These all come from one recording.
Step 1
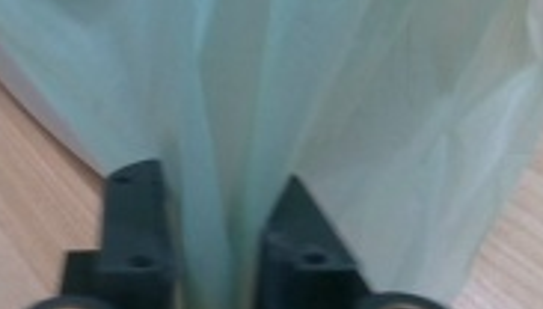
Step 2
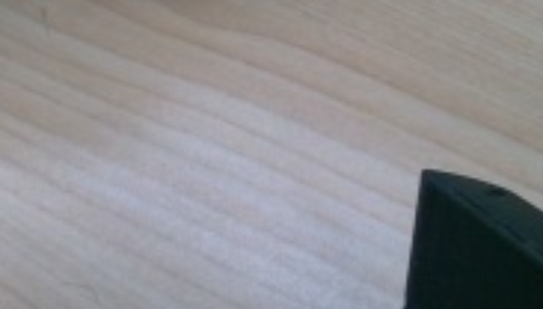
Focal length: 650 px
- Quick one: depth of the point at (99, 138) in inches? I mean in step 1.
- 6.2 in
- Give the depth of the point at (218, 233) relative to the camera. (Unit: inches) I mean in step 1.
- 3.7 in
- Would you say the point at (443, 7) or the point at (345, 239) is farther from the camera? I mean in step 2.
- the point at (443, 7)
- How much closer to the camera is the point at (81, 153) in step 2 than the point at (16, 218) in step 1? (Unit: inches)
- 1.0 in
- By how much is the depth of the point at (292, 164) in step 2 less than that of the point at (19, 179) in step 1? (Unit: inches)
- 0.9 in
